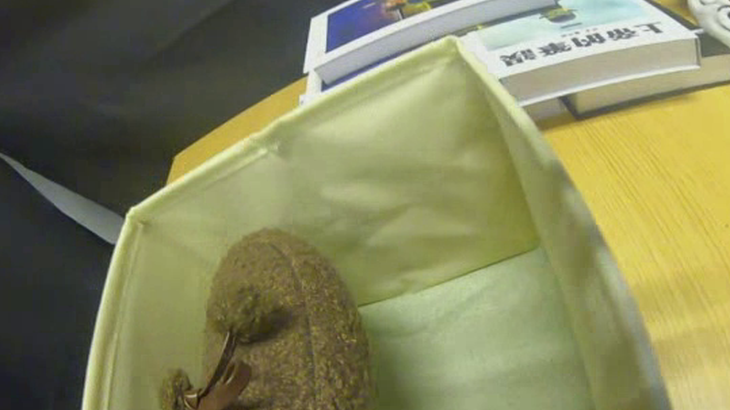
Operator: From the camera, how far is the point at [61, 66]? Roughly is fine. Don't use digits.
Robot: Sixty-one centimetres.
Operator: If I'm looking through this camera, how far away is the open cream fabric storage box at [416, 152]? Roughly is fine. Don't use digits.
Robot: Twenty centimetres.
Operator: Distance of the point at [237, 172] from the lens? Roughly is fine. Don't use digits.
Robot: Twenty centimetres.
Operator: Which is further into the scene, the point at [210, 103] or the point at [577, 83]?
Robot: The point at [210, 103].
